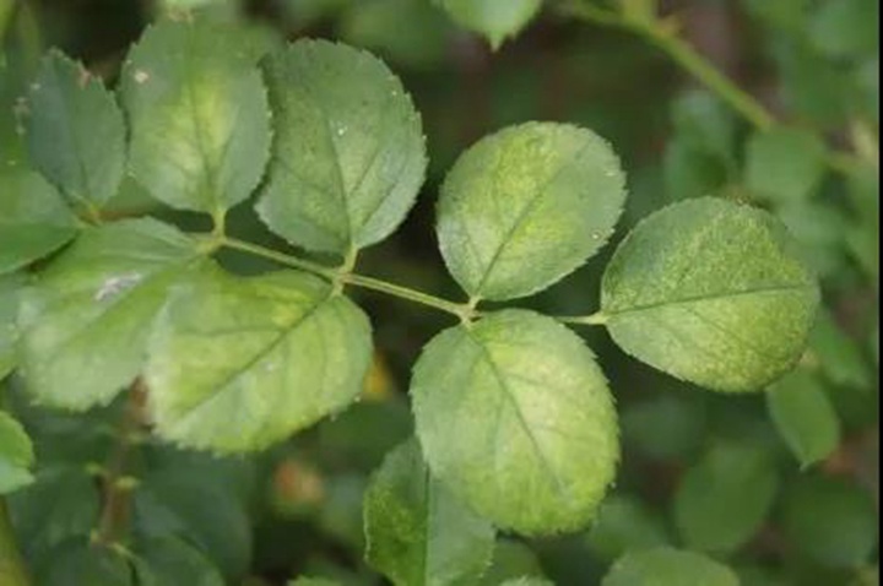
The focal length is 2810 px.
### From this vantage point, how far off is the green leaf at 254,358?
287 mm

### Need depth of the spot at 720,378 from the camera.
304 mm

### The green stem at 352,278 is it farther from camera than the spot at 783,494? True or false?
false

### As seen in the photo, which lies farther from the camera: the spot at 80,457 or the spot at 477,392?
the spot at 80,457

